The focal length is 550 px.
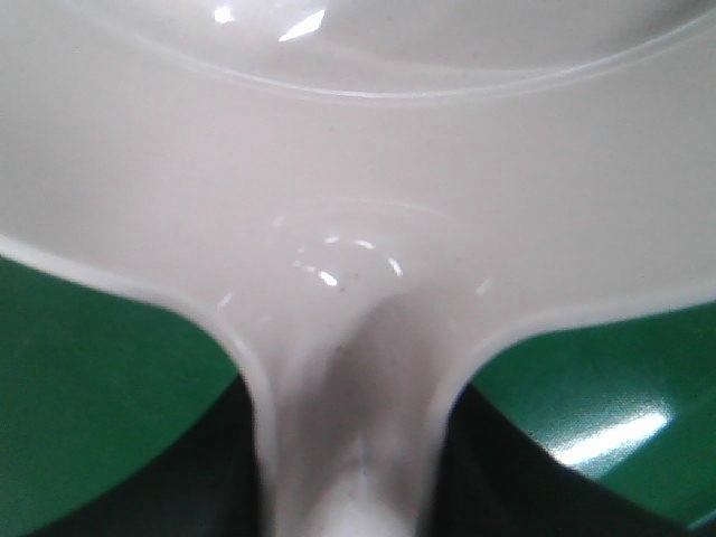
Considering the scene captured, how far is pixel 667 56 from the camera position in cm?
11.2

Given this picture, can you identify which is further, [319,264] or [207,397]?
[207,397]

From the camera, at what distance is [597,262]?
11.0 centimetres

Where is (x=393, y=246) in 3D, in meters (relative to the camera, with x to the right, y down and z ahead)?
(0.011, 0.000, 0.114)

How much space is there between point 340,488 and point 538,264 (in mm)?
55

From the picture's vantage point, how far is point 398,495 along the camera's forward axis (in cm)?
9.2

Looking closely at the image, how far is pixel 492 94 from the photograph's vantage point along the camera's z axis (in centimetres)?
12.0

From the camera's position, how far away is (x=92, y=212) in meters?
0.108

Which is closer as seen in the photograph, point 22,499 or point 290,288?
point 290,288

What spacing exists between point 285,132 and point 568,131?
6.0cm

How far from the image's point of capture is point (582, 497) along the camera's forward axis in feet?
0.209

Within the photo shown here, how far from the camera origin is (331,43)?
0.389 ft

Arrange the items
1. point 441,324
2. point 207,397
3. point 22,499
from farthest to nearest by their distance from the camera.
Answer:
point 22,499, point 207,397, point 441,324

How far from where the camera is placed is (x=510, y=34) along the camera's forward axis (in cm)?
11.5

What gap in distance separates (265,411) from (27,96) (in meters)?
0.076

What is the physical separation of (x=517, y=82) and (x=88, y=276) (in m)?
0.128

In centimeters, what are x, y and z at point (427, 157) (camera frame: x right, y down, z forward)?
(1.8, -1.9, 11.9)

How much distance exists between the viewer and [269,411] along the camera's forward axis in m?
0.090

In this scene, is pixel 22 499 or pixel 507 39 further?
pixel 22 499

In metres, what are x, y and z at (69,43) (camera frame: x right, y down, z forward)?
(-0.056, -0.042, 0.115)

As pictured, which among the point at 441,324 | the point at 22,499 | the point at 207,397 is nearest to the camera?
the point at 441,324

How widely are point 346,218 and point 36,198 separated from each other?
0.059 meters

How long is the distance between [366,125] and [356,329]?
4.6 centimetres
